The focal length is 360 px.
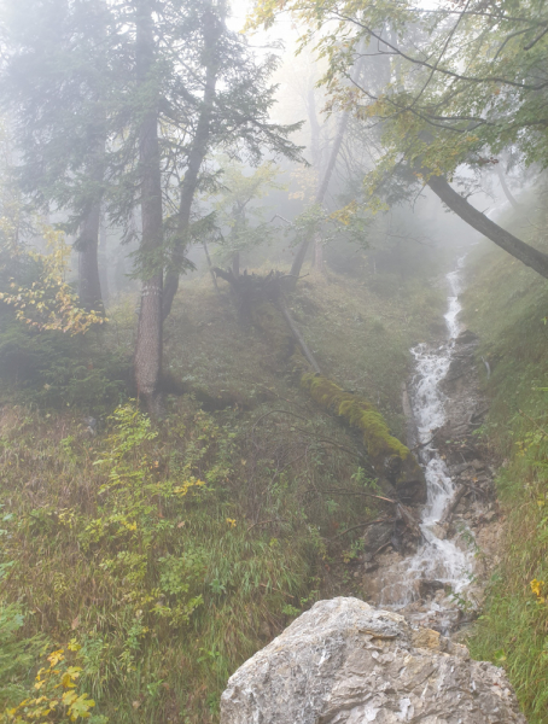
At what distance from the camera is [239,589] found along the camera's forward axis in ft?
15.9

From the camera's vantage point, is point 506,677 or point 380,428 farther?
point 380,428

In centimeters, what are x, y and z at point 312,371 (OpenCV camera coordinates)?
(111, 26, 1059)

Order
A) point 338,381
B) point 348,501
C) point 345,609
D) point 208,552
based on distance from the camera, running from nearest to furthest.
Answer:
point 345,609, point 208,552, point 348,501, point 338,381

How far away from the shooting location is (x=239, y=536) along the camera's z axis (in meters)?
5.64

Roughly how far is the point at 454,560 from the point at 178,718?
4.14m

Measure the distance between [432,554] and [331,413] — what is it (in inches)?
148

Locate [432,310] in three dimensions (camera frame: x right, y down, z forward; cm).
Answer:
(706, -228, 1611)

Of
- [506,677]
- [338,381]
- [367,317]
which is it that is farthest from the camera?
[367,317]

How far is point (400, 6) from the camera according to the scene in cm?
640

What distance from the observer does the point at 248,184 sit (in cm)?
1788

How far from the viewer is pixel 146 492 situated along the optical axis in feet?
19.3

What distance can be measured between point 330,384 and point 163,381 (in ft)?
13.8

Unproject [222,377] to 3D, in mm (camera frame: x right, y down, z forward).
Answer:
(-1340, 394, 9469)

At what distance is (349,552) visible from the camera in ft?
19.1

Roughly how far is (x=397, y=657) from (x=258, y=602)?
3033 millimetres

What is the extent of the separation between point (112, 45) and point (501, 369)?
1334cm

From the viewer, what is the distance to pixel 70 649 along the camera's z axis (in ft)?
12.2

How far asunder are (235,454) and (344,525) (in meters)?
2.43

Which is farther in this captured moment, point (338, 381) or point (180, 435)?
point (338, 381)

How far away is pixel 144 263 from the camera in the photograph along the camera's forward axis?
846cm

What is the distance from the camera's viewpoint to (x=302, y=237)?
13914 millimetres
